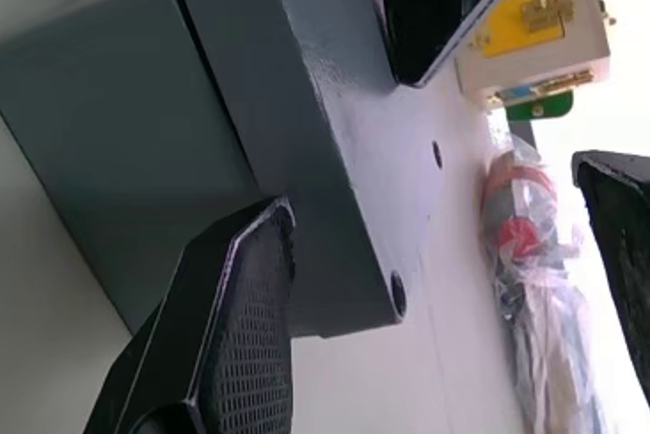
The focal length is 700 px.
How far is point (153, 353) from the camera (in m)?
0.069
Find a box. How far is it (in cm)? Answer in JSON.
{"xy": [98, 148], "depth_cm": 10.9}
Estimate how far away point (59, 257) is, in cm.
10.8
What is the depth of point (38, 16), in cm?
11.4
